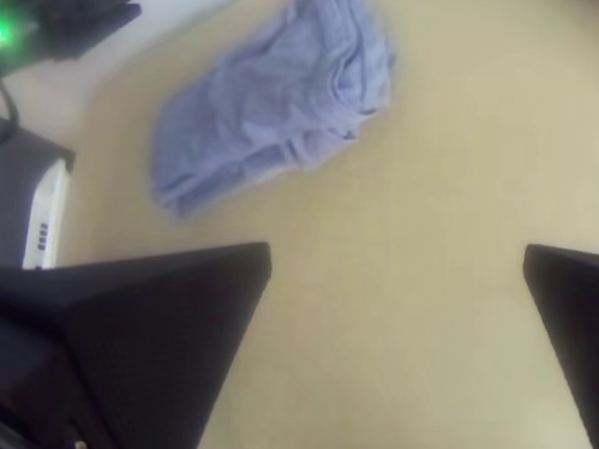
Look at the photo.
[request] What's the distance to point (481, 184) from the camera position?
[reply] Approx. 263 millimeters.
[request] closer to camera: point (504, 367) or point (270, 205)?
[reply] Point (504, 367).
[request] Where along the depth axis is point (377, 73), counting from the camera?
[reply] Approx. 304 millimeters.
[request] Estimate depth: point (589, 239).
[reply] Approx. 208 millimeters.
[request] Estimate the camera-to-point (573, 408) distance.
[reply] Approx. 194 millimeters.
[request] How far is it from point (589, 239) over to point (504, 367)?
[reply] Approx. 98 millimeters.
